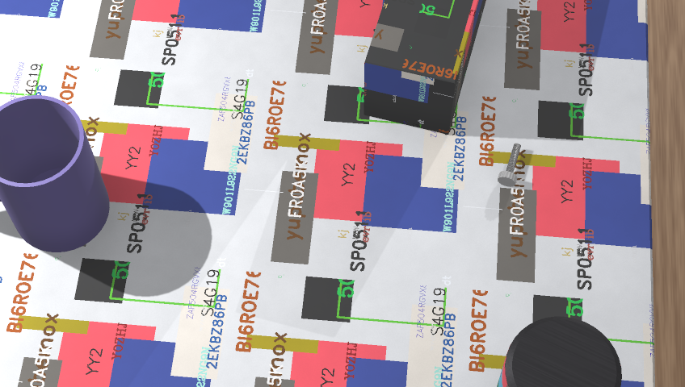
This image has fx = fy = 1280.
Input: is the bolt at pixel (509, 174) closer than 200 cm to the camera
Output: yes
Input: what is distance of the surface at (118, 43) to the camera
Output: 106.1 cm
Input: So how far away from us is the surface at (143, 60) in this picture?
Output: 105.3 cm
